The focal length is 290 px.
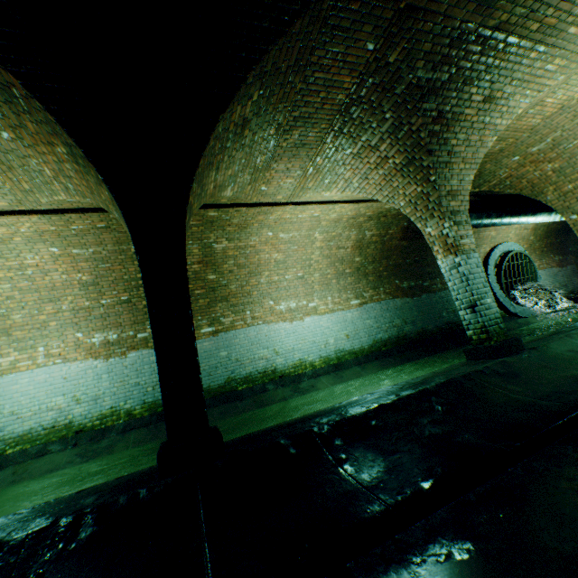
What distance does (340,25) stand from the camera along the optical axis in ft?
11.1

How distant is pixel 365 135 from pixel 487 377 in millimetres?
4297

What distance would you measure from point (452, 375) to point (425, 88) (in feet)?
13.9

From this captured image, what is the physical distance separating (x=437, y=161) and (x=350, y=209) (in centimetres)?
319

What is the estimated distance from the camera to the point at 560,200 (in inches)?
295

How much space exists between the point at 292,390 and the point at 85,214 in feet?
20.8

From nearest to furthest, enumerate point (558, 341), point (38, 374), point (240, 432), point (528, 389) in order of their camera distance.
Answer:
point (528, 389)
point (558, 341)
point (240, 432)
point (38, 374)

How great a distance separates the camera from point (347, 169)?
5816 mm

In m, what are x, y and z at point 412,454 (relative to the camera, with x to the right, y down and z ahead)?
(1.16, 1.56, 2.71)

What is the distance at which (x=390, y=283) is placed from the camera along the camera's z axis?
35.1 ft

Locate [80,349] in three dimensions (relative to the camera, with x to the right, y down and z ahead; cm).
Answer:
(-508, 146, 705)

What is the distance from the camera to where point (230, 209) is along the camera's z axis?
6520 millimetres

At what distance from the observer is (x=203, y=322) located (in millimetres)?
8156

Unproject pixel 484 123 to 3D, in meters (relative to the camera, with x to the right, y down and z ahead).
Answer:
(3.40, -2.89, 5.03)

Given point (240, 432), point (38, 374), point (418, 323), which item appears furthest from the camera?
point (418, 323)

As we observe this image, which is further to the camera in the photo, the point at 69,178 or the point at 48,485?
the point at 48,485

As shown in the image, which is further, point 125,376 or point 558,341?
point 125,376

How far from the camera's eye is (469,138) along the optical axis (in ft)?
16.6

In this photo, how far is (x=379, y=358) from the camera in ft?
31.3

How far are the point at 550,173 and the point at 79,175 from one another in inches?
396

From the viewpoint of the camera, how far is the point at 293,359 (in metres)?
8.76

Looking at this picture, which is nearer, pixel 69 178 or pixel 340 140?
pixel 69 178

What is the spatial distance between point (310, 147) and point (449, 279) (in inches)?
139
